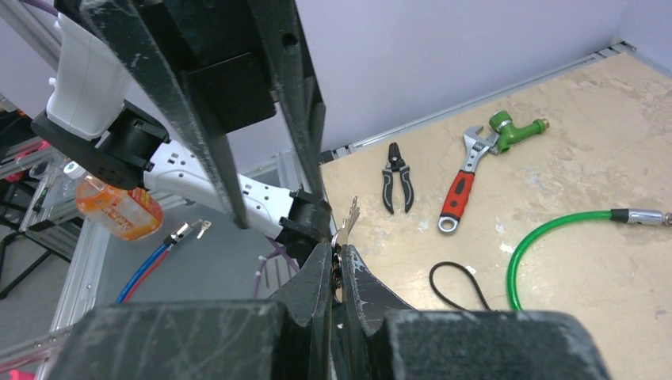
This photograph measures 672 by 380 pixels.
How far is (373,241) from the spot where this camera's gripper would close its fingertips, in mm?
466

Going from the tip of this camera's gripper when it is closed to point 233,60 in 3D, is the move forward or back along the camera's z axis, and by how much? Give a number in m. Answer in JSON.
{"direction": "forward", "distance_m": 0.037}

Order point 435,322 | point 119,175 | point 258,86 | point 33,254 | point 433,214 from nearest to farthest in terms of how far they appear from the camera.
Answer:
point 435,322 → point 258,86 → point 119,175 → point 433,214 → point 33,254

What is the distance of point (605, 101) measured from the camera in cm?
66.2

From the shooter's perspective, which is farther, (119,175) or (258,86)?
(119,175)

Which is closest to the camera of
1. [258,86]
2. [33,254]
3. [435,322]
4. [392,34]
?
[435,322]

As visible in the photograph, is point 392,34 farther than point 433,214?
Yes

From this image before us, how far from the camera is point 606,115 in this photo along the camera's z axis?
0.642 meters

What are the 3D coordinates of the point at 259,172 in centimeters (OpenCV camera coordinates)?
(-19.0, -5.2, 79.0)

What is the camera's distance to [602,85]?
688mm

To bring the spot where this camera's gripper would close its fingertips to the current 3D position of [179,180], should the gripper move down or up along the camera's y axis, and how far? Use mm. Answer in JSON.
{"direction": "up", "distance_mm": 44}

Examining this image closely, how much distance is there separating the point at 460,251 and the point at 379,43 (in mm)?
415

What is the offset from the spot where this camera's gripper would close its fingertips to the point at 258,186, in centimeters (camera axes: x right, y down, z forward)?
(-11.7, -3.8, 34.3)

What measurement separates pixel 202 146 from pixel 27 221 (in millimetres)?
1170

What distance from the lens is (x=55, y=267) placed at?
192.7 cm

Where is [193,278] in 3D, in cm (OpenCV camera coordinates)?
(-28.1, 15.8, 64.8)

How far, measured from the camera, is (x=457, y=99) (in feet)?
2.635

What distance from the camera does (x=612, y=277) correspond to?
1.556ft

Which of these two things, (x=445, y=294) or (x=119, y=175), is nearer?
(x=119, y=175)

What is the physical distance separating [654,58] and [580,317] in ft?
2.013

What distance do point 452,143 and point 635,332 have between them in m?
0.412

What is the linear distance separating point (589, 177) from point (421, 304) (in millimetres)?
359

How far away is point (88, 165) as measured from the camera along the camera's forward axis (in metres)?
0.431

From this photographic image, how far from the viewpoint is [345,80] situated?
0.701m

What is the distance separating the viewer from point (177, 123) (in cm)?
16.8

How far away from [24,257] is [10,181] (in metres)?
1.258

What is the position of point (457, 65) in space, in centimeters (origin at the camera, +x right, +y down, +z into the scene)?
(24.8, -27.9, 73.7)
